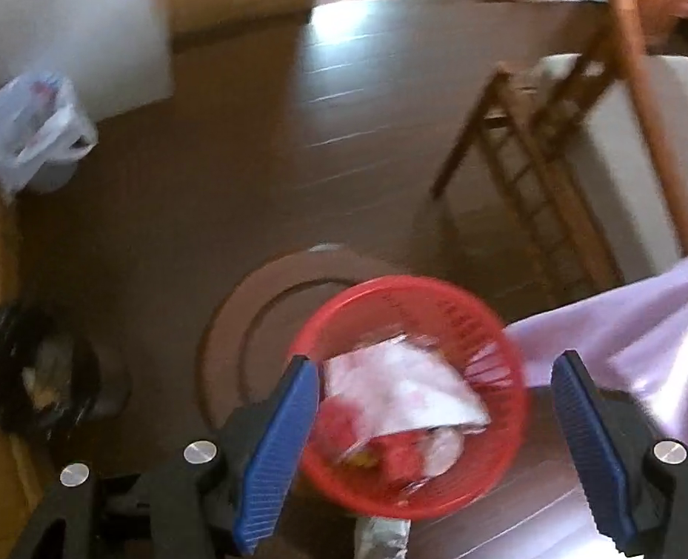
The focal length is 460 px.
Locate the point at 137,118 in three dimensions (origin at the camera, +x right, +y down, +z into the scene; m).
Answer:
(-0.576, -0.411, 1.091)

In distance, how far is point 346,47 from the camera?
1.252 meters

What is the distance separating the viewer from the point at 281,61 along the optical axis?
1207 mm

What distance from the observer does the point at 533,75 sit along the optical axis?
25.82 inches

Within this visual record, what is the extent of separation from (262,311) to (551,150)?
1.545ft

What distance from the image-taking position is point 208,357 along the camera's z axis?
1.765 ft

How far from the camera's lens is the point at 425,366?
42.3 centimetres

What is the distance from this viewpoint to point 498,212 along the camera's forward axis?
1.074m

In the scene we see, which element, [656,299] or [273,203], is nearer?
[656,299]

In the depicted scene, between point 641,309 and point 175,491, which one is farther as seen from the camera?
point 641,309

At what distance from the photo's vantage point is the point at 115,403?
2.683ft

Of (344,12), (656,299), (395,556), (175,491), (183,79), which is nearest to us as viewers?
(175,491)

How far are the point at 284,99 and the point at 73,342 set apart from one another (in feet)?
2.669

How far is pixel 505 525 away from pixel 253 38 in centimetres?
145.8

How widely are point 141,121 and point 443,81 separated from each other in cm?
86.7

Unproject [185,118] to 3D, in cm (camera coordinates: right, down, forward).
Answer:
(-43.4, -40.8, 110.4)

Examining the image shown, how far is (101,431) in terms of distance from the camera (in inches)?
33.61
